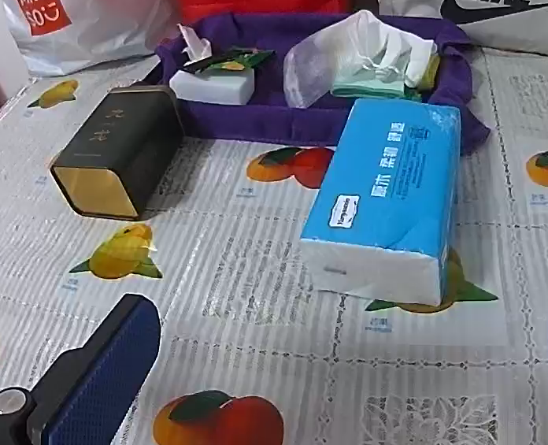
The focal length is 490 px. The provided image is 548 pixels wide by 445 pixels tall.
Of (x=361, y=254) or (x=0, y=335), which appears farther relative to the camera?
(x=0, y=335)

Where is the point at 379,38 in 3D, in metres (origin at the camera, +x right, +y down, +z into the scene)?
(0.102, -0.182, 0.448)

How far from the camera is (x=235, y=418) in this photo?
28.4 centimetres

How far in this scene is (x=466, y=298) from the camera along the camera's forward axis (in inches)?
12.04

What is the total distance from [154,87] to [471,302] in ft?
1.13

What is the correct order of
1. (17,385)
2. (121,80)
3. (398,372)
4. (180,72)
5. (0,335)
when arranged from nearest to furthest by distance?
(398,372)
(17,385)
(0,335)
(180,72)
(121,80)

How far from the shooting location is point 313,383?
29.1cm

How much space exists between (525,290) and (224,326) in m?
0.21

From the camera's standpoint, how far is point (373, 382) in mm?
281

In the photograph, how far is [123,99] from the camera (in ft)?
1.47

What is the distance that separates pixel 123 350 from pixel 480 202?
32.7cm

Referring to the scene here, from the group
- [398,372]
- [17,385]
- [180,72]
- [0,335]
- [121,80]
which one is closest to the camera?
[398,372]

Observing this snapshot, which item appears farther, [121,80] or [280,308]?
[121,80]

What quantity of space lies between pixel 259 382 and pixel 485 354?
14.3 centimetres

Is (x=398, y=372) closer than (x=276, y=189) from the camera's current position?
Yes

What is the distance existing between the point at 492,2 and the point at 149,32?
0.45 meters

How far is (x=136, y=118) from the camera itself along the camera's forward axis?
0.42 metres

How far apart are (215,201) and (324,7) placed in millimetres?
314

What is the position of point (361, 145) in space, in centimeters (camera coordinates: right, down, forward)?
(6.3, -5.6, 34.6)

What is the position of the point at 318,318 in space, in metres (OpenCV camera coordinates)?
(0.029, 0.065, 0.321)

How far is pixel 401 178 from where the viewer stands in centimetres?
31.2

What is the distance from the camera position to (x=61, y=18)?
562 mm

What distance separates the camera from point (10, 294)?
0.39m
